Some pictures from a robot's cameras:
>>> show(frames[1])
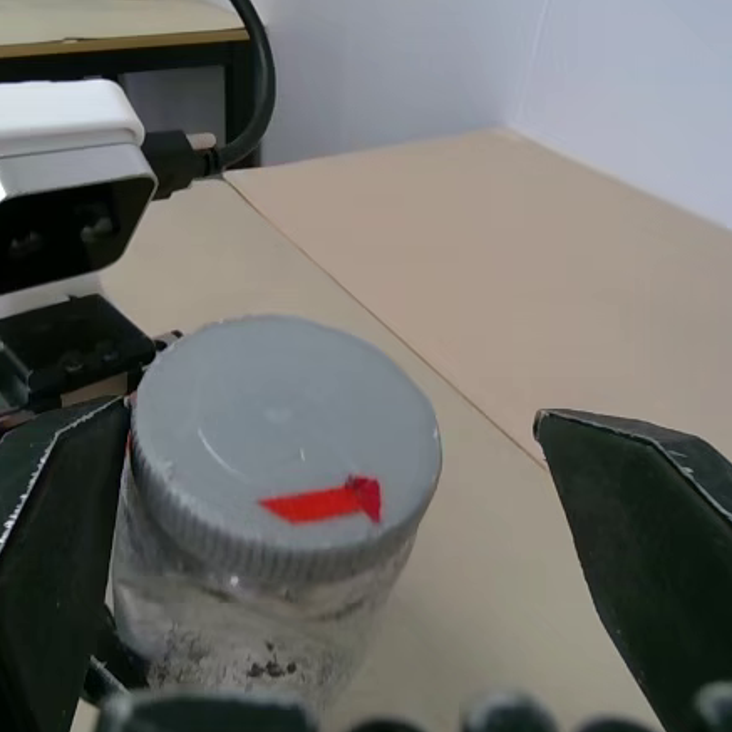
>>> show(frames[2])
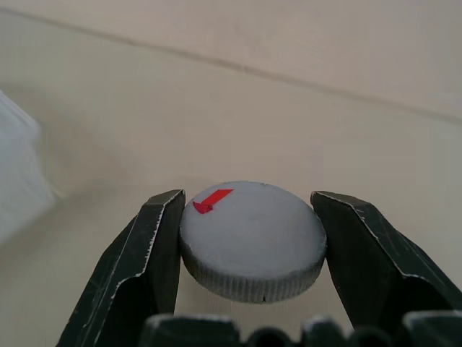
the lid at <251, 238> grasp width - 1.7 in
